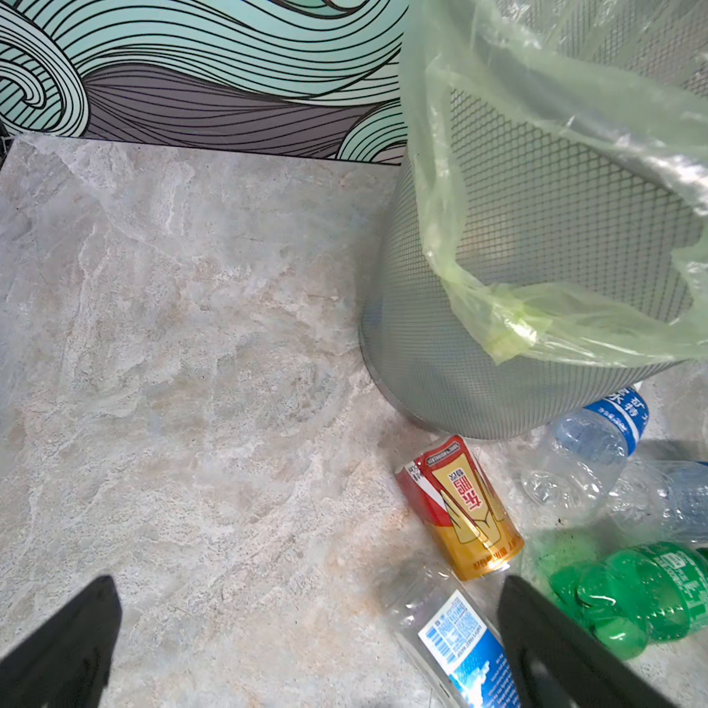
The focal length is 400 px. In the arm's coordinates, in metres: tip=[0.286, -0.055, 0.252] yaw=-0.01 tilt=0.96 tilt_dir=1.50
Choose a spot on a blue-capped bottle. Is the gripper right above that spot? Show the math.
Blue-capped bottle: at (586, 446)
Going straight down, the gripper lands at: (273, 594)
Error right in the picture ≈ 0.256 m
Error up in the picture ≈ 0.101 m
Picture right, in the arm's axes = (cos(yaw), sin(yaw)) = (cos(-0.01), sin(-0.01)) = (1.000, -0.010)
Picture up, in the arm's axes = (-sin(yaw), cos(yaw)) = (0.010, 1.000)
Move = error right × picture right + error up × picture up = 0.256 × (1.000, -0.010) + 0.101 × (0.010, 1.000) = (0.257, 0.098) m
Goal = tip + move = (0.286, -0.055) + (0.257, 0.098) = (0.543, 0.043) m
Distance to move = √(0.257² + 0.098²) = 0.275 m
Lined up (within 0.02 m)? 0.275 ≥ 0.02, so no
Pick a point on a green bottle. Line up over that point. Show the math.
Green bottle: at (649, 596)
Going straight down, the gripper lands at: (273, 594)
Error right in the picture ≈ 0.270 m
Error up in the picture ≈ -0.002 m
Picture right, in the arm's axes = (cos(yaw), sin(yaw)) = (cos(-0.01), sin(-0.01)) = (1.000, -0.010)
Picture up, in the arm's axes = (-sin(yaw), cos(yaw)) = (0.010, 1.000)
Move = error right × picture right + error up × picture up = 0.270 × (1.000, -0.010) + (-0.002) × (0.010, 1.000) = (0.270, -0.005) m
Goal = tip + move = (0.286, -0.055) + (0.270, -0.005) = (0.556, -0.060) m
Distance to move = √(0.270² + (-0.005)²) = 0.270 m
Lined up before the move (within 0.02 m)? 0.270 ≥ 0.02, so no
